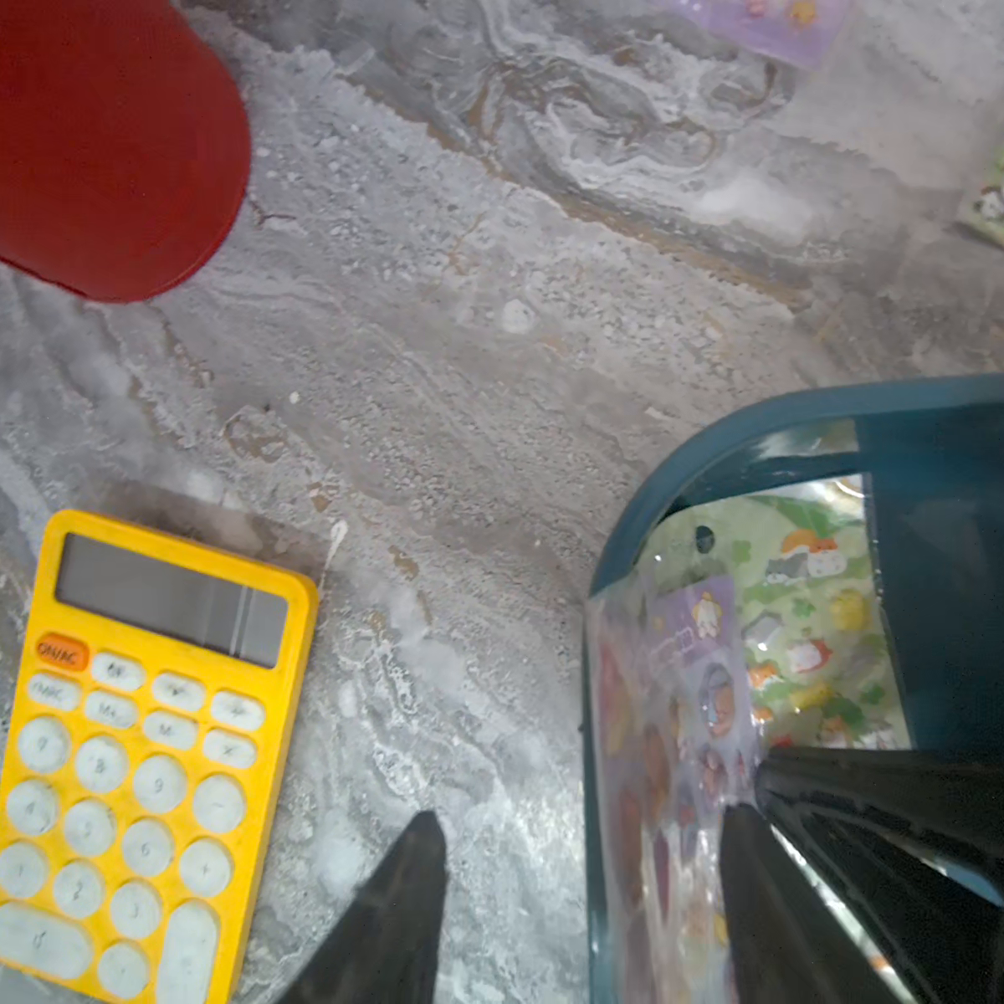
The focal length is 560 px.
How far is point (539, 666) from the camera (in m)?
0.18
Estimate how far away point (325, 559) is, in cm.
18.1
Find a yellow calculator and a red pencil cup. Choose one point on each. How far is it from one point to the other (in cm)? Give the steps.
Yellow calculator: pixel (171, 632), depth ≈ 16.9 cm
Red pencil cup: pixel (42, 127), depth ≈ 12.9 cm
Gap in the image plane ≈ 11.7 cm
Depth gap = 16.9 - 12.9 = 4.0 cm
Straight-line distance = √(gap in the image plane² + depth gap²) = √(11.7² + 4.0²) = 12.4 cm
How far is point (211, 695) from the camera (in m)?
0.17
